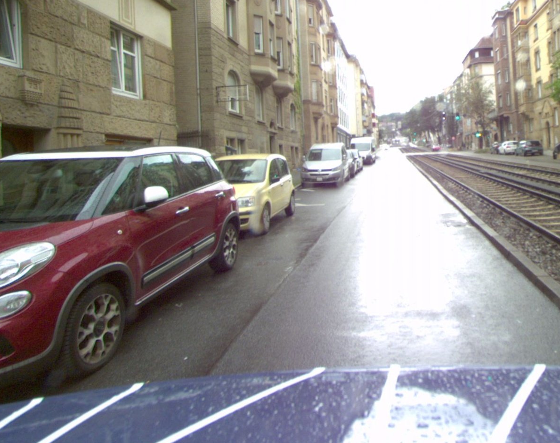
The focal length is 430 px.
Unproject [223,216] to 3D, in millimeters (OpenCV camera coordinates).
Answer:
(-642, -95, 5910)

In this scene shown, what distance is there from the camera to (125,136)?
39.9ft

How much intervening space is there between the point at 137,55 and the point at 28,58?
3765 mm

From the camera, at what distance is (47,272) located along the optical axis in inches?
135

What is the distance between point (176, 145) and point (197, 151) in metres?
3.06

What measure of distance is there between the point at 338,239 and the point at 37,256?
17.5 ft

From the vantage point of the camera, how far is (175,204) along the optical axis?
15.7 ft

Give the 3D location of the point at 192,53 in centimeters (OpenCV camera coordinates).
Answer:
(-316, -646, 1705)

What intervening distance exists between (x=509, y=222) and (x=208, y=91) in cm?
1260

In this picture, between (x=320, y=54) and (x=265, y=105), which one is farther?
(x=320, y=54)

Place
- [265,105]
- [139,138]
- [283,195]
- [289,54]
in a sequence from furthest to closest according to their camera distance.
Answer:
[289,54] > [265,105] > [139,138] > [283,195]

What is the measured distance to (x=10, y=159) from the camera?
9.71 m

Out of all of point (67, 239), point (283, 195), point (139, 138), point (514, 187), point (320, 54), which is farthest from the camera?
point (320, 54)

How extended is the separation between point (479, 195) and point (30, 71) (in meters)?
11.7

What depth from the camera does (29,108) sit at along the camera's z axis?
366 inches

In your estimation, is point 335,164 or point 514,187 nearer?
point 514,187

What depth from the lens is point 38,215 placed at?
17.6ft

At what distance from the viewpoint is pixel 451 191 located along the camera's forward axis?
13885 mm

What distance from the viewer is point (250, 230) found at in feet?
26.3

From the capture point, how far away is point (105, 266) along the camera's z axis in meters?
3.82

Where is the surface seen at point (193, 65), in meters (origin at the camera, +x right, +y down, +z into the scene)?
(-3.13, -6.00, 17.14)

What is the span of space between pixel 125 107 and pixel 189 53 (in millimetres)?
6101

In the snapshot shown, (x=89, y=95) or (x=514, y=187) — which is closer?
(x=89, y=95)
